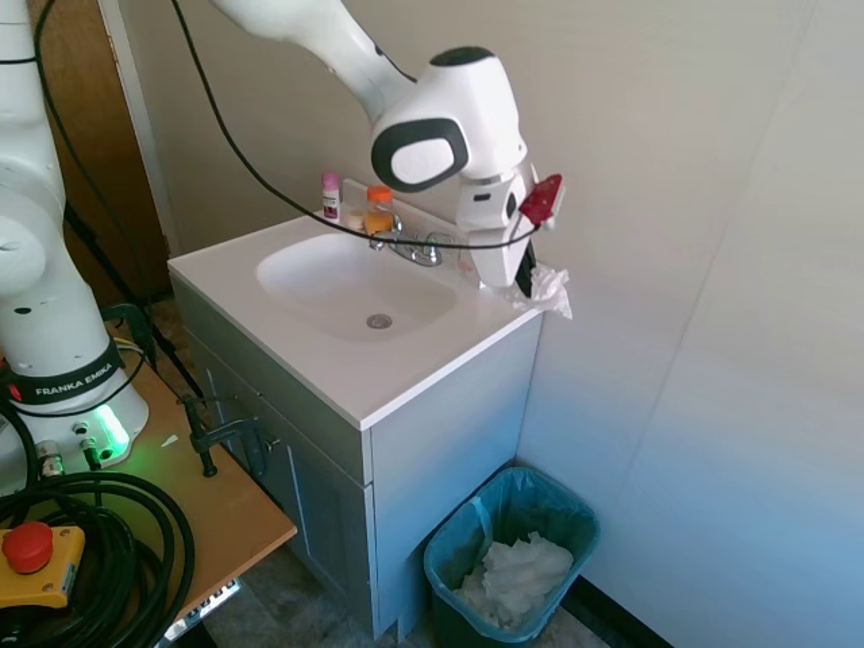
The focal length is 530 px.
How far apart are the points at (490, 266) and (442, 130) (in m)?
0.166
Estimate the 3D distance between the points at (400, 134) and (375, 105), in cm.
11.4
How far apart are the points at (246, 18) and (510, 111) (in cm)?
28.1
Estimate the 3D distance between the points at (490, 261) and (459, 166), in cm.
11.5
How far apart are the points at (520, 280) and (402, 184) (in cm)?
23.7
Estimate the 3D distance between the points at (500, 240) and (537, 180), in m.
0.180
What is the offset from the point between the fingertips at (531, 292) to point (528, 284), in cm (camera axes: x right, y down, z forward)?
-0.8, -1.0, -2.5
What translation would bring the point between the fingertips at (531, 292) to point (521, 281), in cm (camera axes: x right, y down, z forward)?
-1.8, -1.4, -2.5
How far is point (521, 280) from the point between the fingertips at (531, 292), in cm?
3.7
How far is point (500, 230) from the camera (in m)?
0.613
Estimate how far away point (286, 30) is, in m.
0.538
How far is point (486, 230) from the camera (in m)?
0.622
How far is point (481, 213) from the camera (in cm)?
60.8
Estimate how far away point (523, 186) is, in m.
0.627
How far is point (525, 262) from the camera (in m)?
0.722
